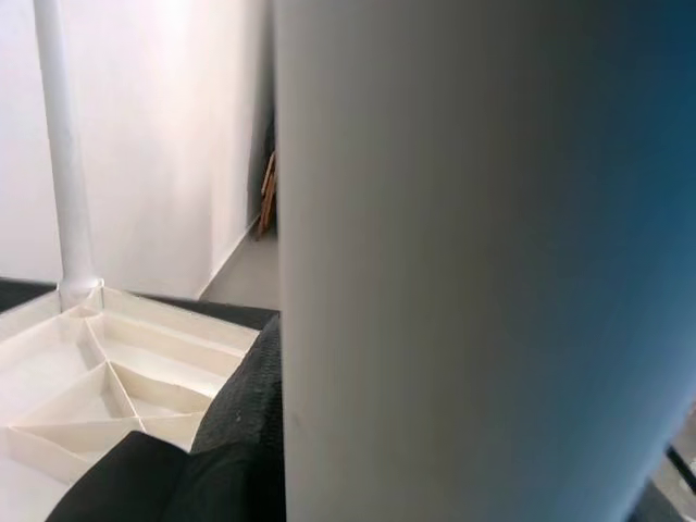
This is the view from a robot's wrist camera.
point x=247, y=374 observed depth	0.079 m
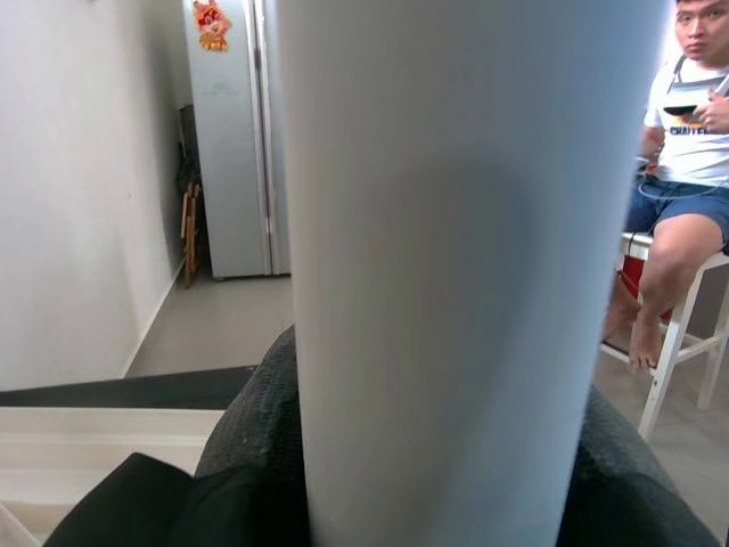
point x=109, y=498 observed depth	0.062 m
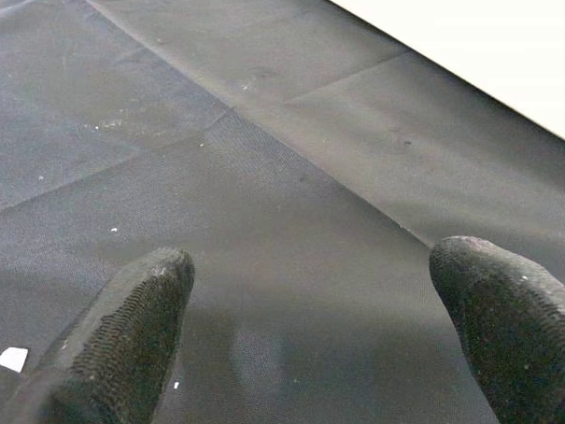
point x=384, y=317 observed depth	0.129 m
